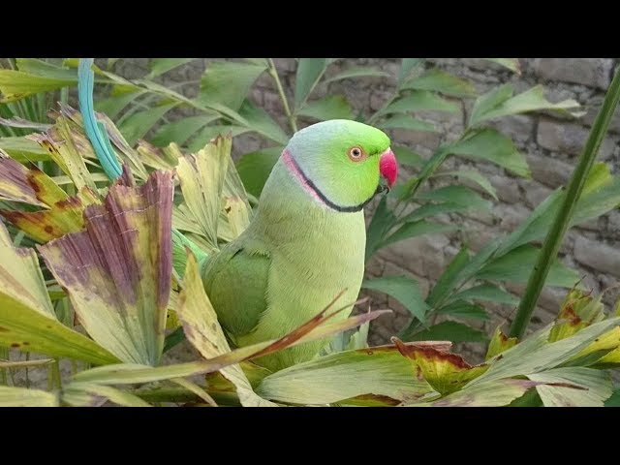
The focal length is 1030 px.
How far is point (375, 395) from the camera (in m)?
0.44
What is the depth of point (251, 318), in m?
0.58
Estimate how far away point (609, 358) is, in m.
0.47
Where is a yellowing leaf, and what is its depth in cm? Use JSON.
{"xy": [122, 268], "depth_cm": 43.3}
